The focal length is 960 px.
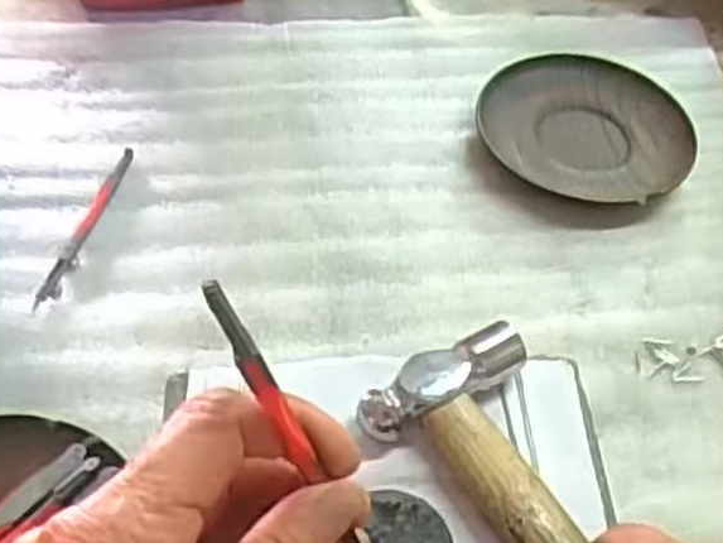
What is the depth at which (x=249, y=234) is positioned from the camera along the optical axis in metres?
0.457

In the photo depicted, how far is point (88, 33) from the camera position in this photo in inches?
21.86

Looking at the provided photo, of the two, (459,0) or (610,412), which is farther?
(459,0)

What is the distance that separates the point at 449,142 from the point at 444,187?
36 mm

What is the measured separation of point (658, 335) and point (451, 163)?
5.49 inches

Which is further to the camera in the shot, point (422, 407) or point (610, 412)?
point (610, 412)

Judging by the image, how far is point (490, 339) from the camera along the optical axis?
32.5 cm

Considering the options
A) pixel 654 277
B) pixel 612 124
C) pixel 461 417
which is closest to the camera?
pixel 461 417

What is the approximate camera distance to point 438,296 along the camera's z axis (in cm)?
43.7

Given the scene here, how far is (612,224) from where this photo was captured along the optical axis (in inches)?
18.84

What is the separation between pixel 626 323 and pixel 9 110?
1.089ft

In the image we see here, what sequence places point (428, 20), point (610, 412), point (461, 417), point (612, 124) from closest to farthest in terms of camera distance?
point (461, 417)
point (610, 412)
point (612, 124)
point (428, 20)

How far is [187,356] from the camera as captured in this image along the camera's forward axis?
16.15 inches

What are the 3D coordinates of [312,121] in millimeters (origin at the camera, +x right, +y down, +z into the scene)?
(-26, -80, 512)

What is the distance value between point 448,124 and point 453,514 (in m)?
0.266

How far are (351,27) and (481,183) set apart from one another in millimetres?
149

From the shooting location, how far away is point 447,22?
0.594 metres

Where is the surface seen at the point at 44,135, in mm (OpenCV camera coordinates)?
(-162, -69, 495)

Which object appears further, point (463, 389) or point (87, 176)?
point (87, 176)

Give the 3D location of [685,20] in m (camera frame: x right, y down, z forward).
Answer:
(0.208, -0.161, 0.610)

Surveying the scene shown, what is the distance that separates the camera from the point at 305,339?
419 millimetres

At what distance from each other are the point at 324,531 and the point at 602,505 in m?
0.111

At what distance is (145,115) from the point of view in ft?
1.673
